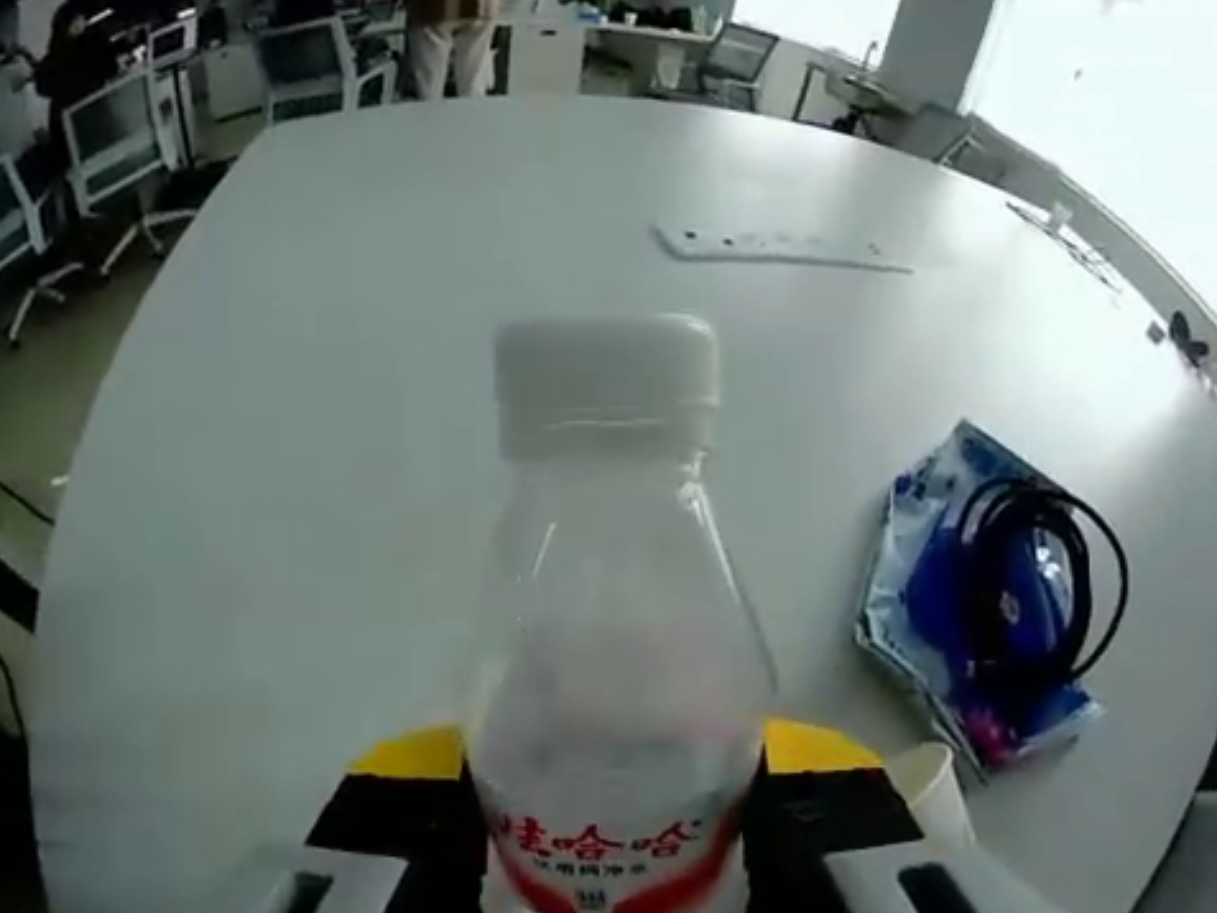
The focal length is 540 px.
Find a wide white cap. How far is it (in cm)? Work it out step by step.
Location: (603, 381)
Opposite edges: (604, 316), (610, 451)
Size in the image = √((610 - 604)² + (451 - 316)²) = 135 px
Actual size ≈ 1.6 cm
Distance = focal length · actual size / size in the image = 540 · 1.6 / 135 = 6.4 cm
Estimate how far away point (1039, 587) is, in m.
0.211
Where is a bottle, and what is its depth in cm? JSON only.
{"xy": [618, 687], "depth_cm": 6.8}
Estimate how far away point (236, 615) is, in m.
0.182
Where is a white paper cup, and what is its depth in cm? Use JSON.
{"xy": [919, 774], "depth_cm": 13.3}
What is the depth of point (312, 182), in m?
0.437
